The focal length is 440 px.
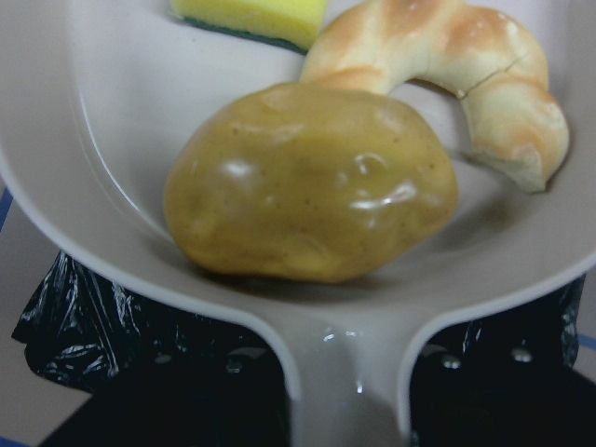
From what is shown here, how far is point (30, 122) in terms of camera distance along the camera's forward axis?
15.0 centimetres

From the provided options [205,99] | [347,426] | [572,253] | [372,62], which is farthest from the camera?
[205,99]

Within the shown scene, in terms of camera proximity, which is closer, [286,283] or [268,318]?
[268,318]

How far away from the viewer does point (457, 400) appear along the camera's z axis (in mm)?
94

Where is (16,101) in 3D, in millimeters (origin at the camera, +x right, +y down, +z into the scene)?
(-99, -41, 148)

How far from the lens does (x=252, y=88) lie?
181mm

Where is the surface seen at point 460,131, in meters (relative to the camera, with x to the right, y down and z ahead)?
(0.064, -0.037, 0.180)

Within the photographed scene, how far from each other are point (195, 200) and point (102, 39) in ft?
0.303

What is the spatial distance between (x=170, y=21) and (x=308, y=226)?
0.378 feet

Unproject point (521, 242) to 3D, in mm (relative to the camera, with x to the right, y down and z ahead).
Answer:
(77, 7, 155)

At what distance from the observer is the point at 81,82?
17.4cm

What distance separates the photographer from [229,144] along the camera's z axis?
0.130m

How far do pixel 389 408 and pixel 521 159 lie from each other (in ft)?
0.342

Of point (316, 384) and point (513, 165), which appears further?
point (513, 165)

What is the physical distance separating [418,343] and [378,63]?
100mm

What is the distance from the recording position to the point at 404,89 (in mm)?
181

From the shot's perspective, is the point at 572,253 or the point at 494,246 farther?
the point at 494,246

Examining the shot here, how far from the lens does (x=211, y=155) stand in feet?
0.433

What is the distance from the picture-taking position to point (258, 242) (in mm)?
131

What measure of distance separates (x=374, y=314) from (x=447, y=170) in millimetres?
51

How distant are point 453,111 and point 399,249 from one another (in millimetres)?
79

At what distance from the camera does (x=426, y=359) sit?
0.355 ft

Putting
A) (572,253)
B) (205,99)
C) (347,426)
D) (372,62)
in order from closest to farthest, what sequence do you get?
(347,426)
(572,253)
(372,62)
(205,99)
